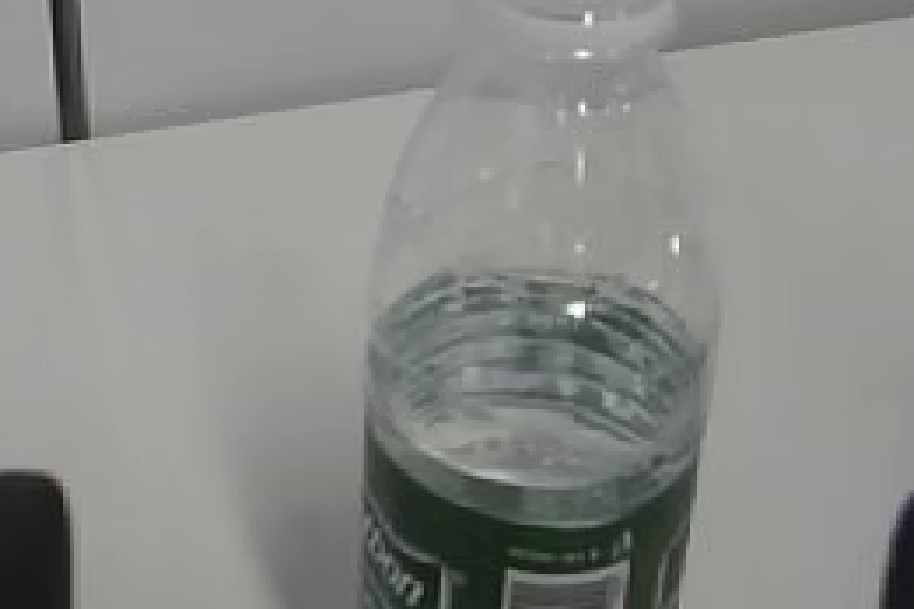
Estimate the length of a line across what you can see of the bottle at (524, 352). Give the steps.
Actual span ≈ 5.7 cm
Edges: (369, 343), (712, 363)
Span in the image = √((712 - 369)² + (363 - 343)²) = 344 px
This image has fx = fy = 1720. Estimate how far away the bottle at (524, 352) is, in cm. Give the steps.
Distance = focal length × actual span / span in the image = 1720 × 5.7 / 344 = 28.5 cm
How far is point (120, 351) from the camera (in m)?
0.435
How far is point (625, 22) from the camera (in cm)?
24.8
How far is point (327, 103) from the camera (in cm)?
56.9
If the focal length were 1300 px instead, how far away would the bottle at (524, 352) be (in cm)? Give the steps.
Distance = focal length × actual span / span in the image = 1300 × 5.7 / 344 = 21.5 cm
